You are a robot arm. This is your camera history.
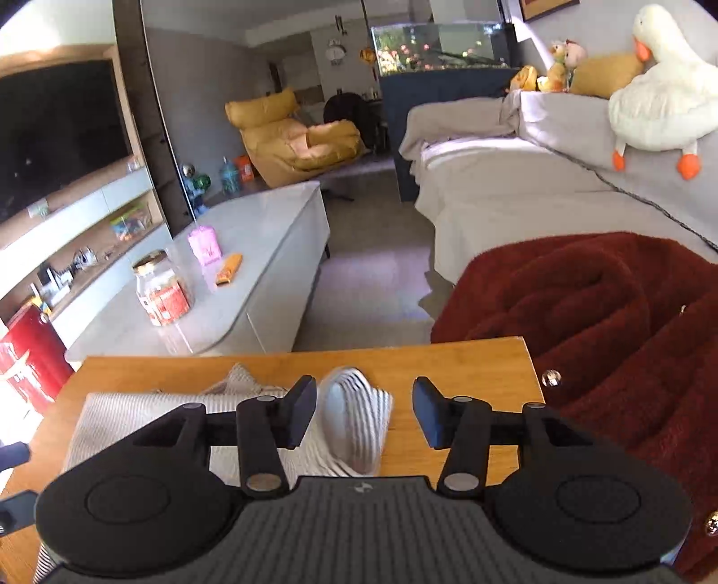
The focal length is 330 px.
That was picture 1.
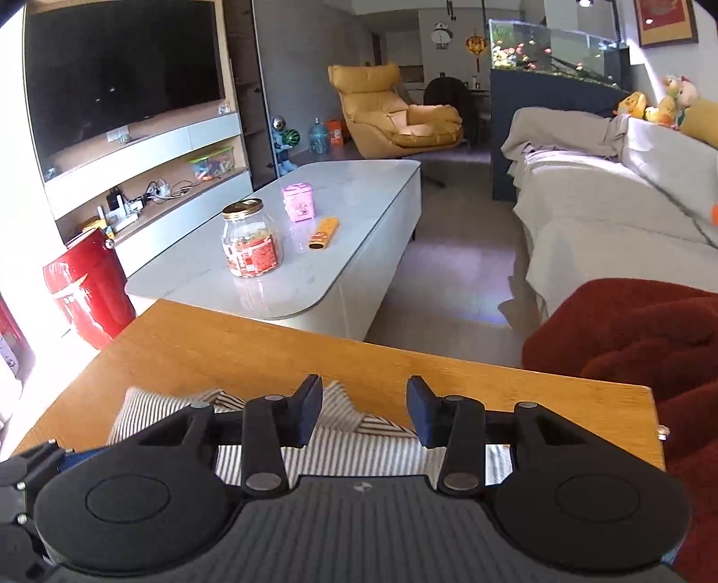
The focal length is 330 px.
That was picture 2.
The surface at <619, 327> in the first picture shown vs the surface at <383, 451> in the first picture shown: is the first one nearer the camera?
No.

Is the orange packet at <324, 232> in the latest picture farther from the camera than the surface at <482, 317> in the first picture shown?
Yes.

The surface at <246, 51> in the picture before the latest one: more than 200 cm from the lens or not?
Yes.

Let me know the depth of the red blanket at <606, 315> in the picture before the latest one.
30.0 cm.

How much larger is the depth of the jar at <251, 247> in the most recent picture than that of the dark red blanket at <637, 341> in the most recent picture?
31.8 cm.

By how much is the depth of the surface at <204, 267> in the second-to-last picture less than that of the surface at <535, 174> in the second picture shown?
22.6 cm.

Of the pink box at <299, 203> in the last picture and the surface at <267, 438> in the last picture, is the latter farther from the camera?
No.

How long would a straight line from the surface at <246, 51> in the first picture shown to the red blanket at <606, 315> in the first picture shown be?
578.7 cm.

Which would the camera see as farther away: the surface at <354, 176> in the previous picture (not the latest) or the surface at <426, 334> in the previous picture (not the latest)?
The surface at <354, 176> in the previous picture (not the latest).

